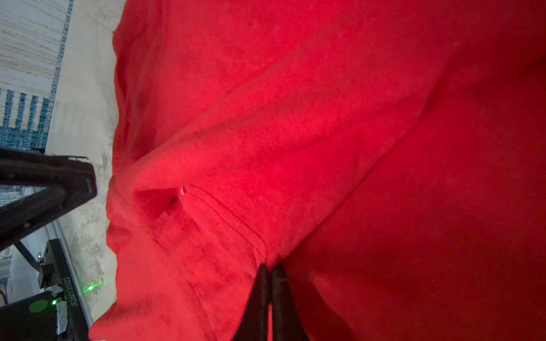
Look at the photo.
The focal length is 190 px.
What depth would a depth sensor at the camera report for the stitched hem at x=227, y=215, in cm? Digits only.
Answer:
10.7
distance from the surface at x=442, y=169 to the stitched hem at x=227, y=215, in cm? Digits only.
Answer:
9.6
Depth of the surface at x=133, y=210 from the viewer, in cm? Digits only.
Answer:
12.1
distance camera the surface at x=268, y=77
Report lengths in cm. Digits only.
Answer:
8.7
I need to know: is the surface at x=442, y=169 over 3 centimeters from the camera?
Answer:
yes
